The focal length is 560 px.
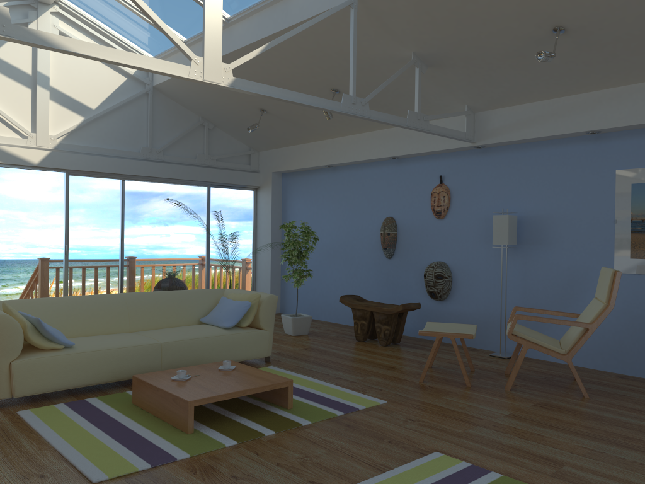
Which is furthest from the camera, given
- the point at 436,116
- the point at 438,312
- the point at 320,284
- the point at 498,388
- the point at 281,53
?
the point at 320,284

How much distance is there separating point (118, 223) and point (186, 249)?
3.51 ft

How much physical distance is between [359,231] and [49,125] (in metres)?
4.12

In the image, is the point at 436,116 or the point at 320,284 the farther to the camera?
the point at 320,284

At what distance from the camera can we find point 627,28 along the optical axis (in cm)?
422

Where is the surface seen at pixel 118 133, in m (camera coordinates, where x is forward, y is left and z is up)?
(7.44, 2.72, 1.44)

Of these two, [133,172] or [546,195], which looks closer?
[546,195]

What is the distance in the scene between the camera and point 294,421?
357 cm

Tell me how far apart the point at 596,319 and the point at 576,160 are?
1.79 m

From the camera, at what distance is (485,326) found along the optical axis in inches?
239

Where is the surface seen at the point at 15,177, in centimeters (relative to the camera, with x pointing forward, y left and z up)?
(1246, 685, 144)

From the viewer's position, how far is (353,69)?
4.73 metres

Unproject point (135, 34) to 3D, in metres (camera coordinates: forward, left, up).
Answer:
(7.13, 2.39, 2.65)

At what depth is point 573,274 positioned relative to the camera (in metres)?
5.38

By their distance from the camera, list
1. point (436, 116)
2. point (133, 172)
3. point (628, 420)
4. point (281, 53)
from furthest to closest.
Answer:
point (133, 172)
point (281, 53)
point (436, 116)
point (628, 420)

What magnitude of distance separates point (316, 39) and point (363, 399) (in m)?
3.48

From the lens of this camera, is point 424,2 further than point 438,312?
No

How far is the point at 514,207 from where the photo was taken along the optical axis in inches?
230

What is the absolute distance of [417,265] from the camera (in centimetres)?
678

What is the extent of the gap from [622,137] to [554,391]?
2.39 metres

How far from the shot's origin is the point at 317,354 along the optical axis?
5.71m

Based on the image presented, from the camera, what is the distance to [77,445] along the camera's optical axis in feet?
10.3

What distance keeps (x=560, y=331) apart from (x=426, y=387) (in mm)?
1817
